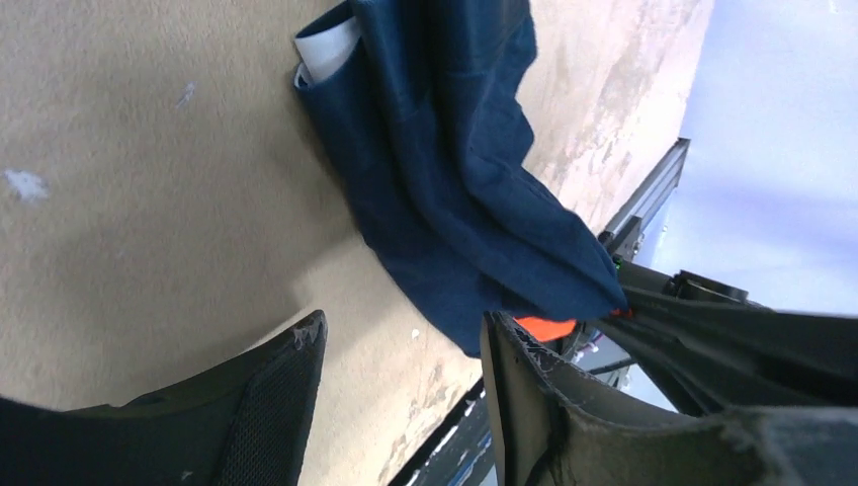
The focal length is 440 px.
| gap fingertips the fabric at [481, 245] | 4 cm. |
